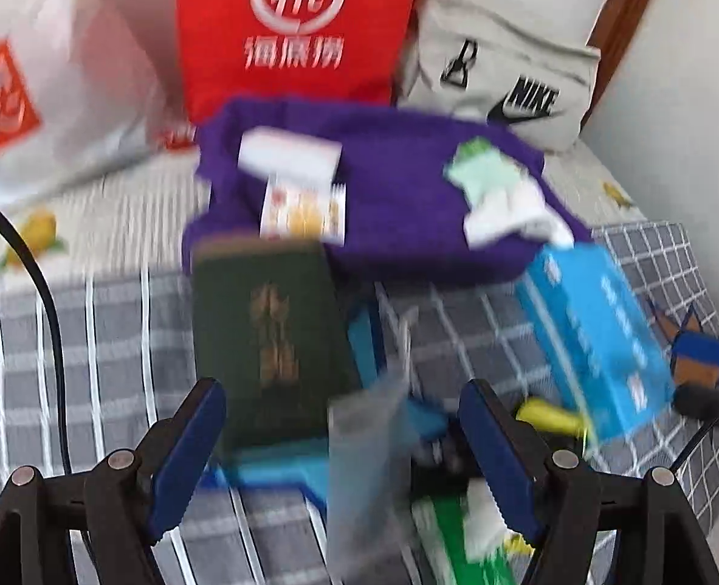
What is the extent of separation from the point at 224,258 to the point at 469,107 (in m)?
0.35

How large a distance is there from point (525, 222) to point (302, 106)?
0.803ft

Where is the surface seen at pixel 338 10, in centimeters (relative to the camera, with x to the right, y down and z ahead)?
(-1.7, -26.2, 27.5)

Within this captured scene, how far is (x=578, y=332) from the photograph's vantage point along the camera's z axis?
0.24 meters

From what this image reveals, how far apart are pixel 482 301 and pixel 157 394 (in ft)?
0.82

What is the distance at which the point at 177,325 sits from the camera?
222mm

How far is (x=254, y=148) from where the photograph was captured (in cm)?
27.9

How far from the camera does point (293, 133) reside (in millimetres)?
350

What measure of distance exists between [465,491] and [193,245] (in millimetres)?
216

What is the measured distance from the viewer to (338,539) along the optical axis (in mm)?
161

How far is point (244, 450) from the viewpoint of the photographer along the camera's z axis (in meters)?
0.15

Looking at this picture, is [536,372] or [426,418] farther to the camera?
[536,372]

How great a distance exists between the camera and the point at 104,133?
0.25 m

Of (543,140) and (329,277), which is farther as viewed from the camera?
(543,140)

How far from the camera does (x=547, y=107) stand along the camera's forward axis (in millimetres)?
412

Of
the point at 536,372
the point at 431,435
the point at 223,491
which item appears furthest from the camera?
the point at 536,372

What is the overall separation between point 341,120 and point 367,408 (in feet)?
0.99

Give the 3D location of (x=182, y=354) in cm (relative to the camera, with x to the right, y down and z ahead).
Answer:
(-11.1, 4.0, 21.5)

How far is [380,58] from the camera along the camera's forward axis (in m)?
0.33

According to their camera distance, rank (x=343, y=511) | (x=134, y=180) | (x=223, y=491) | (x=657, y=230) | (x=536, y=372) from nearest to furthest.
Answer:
(x=343, y=511) < (x=223, y=491) < (x=536, y=372) < (x=134, y=180) < (x=657, y=230)

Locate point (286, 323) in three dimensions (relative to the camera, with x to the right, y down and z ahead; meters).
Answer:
(-0.036, 0.015, 0.183)

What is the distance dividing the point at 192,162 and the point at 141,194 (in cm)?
6.1

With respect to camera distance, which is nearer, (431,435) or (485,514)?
(485,514)
